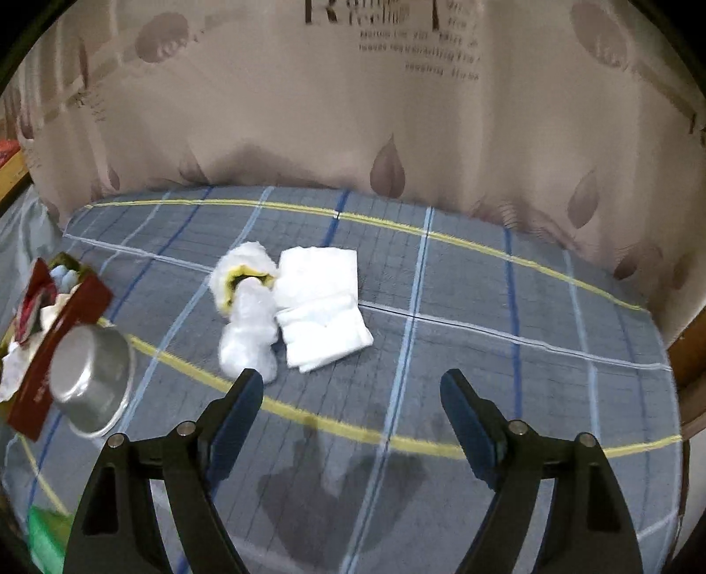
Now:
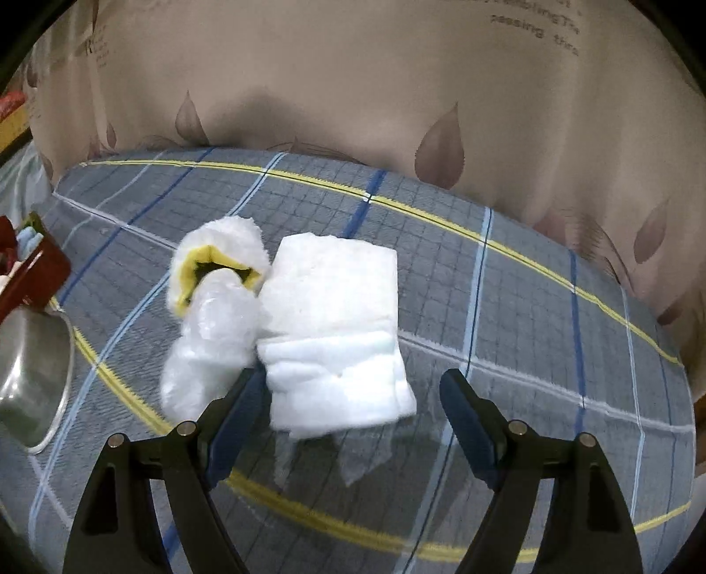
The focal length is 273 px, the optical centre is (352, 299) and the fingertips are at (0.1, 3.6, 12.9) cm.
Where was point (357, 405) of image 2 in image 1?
[336, 343]
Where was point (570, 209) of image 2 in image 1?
[502, 196]
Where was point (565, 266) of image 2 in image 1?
[501, 241]
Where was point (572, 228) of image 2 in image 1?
[507, 210]
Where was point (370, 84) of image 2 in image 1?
[328, 127]
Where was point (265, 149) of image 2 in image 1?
[255, 184]
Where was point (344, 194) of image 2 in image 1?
[320, 214]
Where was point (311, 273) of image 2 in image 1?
[303, 273]
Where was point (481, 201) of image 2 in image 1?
[424, 203]
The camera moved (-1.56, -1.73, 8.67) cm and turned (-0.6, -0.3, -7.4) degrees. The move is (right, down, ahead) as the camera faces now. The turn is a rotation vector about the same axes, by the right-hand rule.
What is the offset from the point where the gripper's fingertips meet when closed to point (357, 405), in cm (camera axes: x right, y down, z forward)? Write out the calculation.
Match in image 1: (336, 343)
Lens distortion: too large to triangulate
Depth by eye: about 10.8 cm
Right of the camera: about 0.2 cm
Down from the camera: about 4.4 cm
Offset = (right, down, depth) - fingertips = (0.2, 4.4, 10.8) - (0.1, 3.6, 12.9) = (0.1, 0.8, -2.1) cm
Between the fingers? yes
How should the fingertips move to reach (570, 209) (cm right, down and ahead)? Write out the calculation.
Match in image 1: (502, 196)
Lens distortion: too large to triangulate
Depth by eye: about 19.3 cm
Right of the camera: about 21.6 cm
Down from the camera: about -8.9 cm
Offset = (right, down, depth) - fingertips = (21.6, -8.9, 19.3) - (0.1, 3.6, 12.9) = (21.5, -12.5, 6.4) cm
Between the fingers? no
